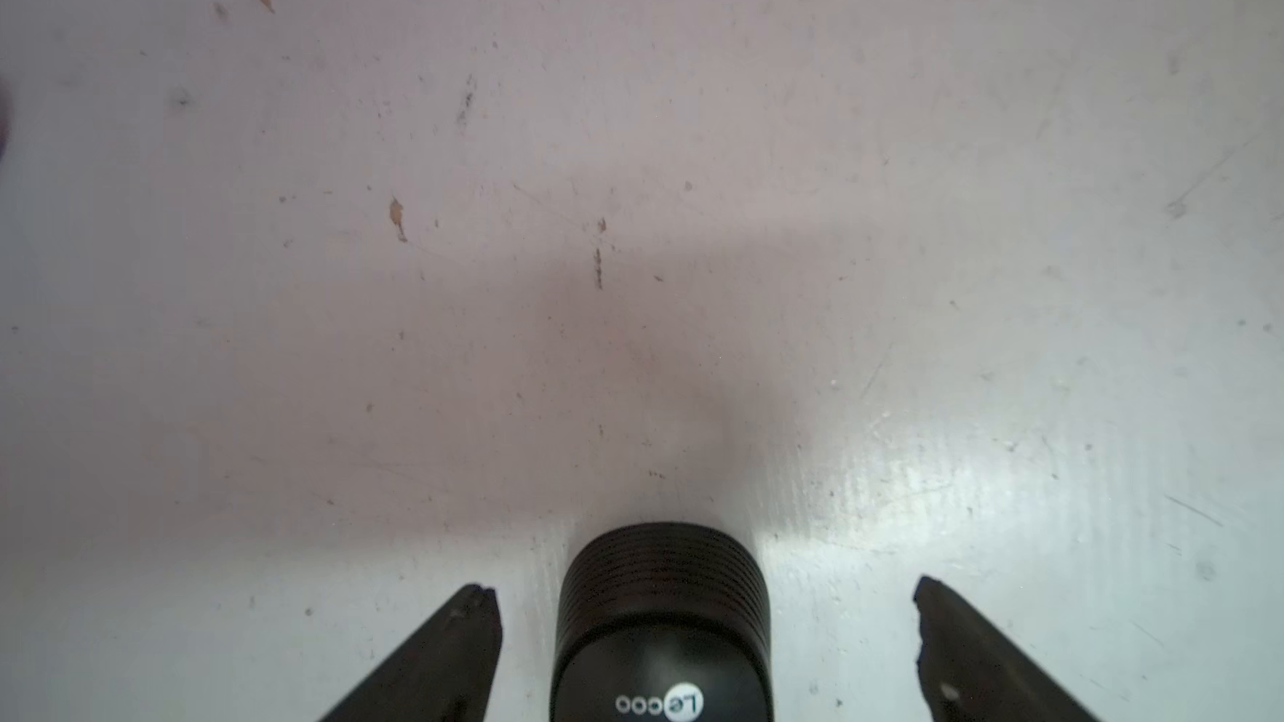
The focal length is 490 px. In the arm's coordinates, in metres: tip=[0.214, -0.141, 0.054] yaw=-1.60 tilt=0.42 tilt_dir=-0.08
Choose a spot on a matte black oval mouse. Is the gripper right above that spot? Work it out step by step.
Matte black oval mouse: pixel (662, 664)
Spot straight below the gripper: (697, 528)
Gap right in the picture ≈ -0.008 m
Gap up in the picture ≈ -0.024 m
Picture right, in the arm's axes = (cos(yaw), sin(yaw)) = (cos(-1.60), sin(-1.60)) = (-0.029, -1.000)
Picture up, in the arm's axes = (-sin(yaw), cos(yaw)) = (1.000, -0.029)
Move = gap right * picture right + gap up * picture up = -0.008 * (-0.029, -1.000) + (-0.024) * (1.000, -0.029) = (-0.024, 0.009) m
Target = tip + move = (0.214, -0.141) + (-0.024, 0.009) = (0.190, -0.132) m
Length of the move = sqrt((-0.024)^2 + 0.009^2) = 0.026 m
Lined up (within 0.02 m)? 0.026 >= 0.02, so no
